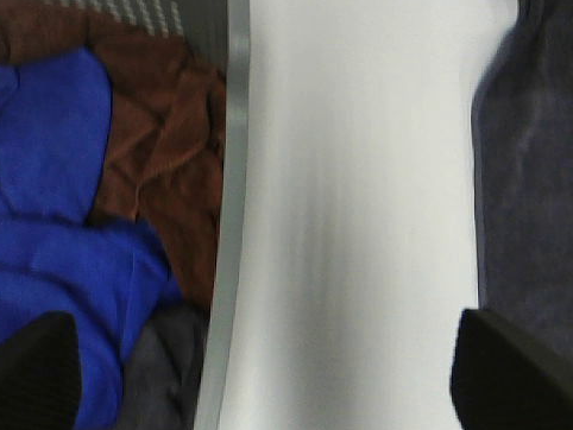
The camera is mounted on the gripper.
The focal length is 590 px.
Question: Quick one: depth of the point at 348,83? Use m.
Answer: Roughly 0.459m from the viewpoint.

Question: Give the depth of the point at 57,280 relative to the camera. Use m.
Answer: The point at 57,280 sits about 0.369m away.

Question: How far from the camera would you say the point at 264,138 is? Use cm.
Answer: The depth is 44.9cm.

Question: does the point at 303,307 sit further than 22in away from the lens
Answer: Nope

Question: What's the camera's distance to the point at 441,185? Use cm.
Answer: Maybe 45.1cm.

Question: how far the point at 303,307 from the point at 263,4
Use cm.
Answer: Approximately 24.1cm.

